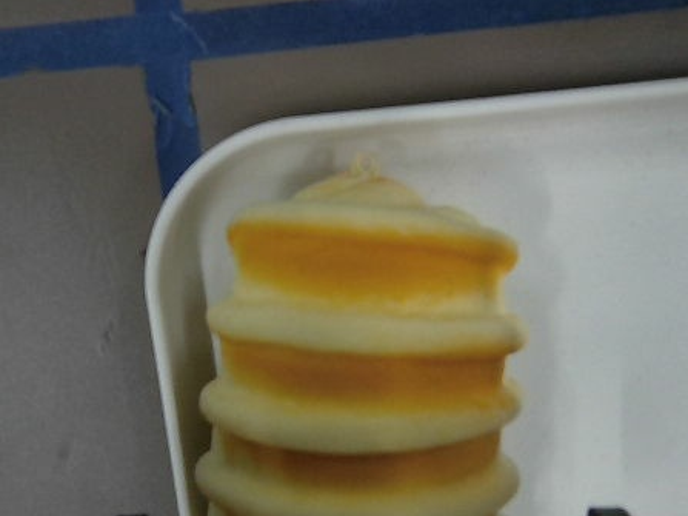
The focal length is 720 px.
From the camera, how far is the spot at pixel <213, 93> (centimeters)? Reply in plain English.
The spot at pixel <213, 93> lies at roughly 15.5 centimeters from the camera.
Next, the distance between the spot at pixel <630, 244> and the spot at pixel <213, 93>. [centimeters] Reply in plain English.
The segment joining the spot at pixel <630, 244> and the spot at pixel <213, 93> has a length of 10.0 centimeters.
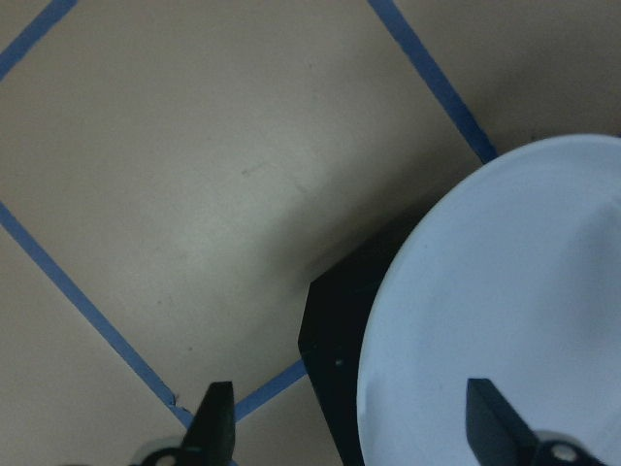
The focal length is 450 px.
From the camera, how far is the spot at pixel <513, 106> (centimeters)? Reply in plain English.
The spot at pixel <513, 106> lies at roughly 23.8 centimeters from the camera.
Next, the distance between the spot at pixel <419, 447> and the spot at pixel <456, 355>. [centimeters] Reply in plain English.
The segment joining the spot at pixel <419, 447> and the spot at pixel <456, 355> has a length of 4.7 centimeters.
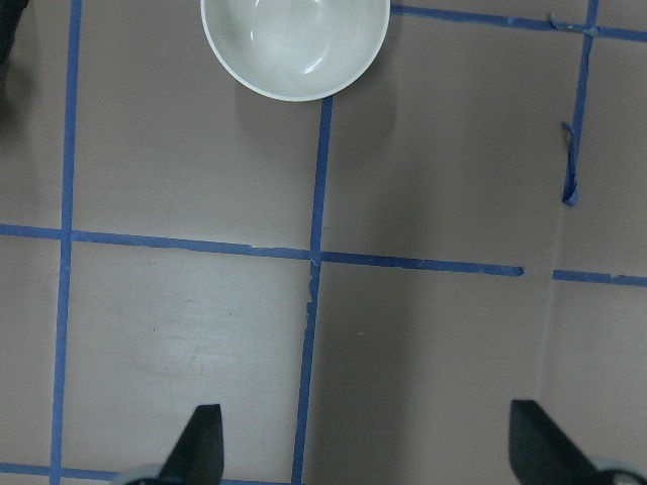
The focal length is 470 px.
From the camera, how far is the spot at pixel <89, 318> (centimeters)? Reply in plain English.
The spot at pixel <89, 318> lies at roughly 46.1 centimeters from the camera.
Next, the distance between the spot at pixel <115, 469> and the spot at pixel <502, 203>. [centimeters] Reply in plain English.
The segment joining the spot at pixel <115, 469> and the spot at pixel <502, 203> has a length of 47.2 centimeters.
